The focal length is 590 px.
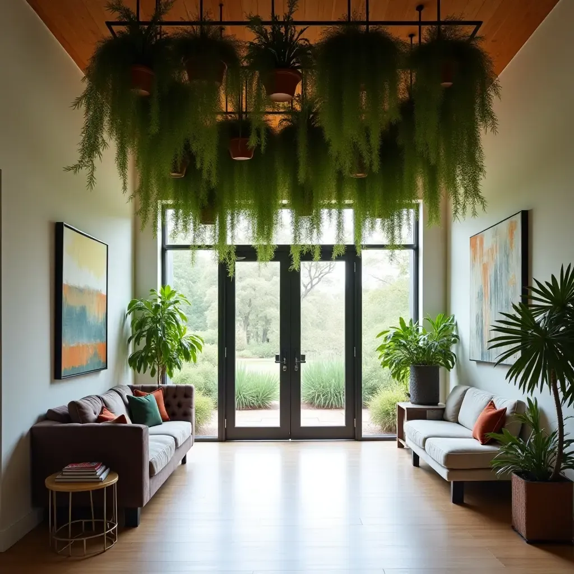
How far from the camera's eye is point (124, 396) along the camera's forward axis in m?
5.84

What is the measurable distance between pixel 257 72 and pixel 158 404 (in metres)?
4.33

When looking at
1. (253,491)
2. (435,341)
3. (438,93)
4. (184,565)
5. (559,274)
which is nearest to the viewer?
(438,93)

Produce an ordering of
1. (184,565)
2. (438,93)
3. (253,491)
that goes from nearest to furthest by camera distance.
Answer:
(438,93)
(184,565)
(253,491)

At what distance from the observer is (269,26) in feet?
14.4

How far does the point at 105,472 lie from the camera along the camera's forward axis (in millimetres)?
4016

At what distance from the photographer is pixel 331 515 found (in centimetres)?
442

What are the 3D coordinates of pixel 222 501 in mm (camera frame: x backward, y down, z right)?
(-4801, 1753, -525)

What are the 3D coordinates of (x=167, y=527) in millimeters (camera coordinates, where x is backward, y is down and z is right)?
(-4211, 1722, -858)

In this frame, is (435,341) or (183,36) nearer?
(183,36)

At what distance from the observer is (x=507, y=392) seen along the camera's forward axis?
5.24 meters

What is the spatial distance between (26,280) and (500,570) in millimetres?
3592

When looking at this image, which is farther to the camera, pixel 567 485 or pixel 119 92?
pixel 567 485

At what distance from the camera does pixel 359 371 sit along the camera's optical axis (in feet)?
24.1

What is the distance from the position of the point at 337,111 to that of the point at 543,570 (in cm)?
290

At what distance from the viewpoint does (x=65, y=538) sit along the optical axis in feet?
12.8

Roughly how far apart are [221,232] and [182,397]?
12.6 ft

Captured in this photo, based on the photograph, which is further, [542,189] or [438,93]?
[542,189]

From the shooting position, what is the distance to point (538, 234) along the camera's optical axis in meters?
4.66

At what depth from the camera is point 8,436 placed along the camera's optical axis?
151 inches

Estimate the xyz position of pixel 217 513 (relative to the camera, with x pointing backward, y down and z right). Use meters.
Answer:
(-4.49, 1.73, -0.53)

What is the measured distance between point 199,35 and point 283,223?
1018mm

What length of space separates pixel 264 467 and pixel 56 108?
3.83 meters
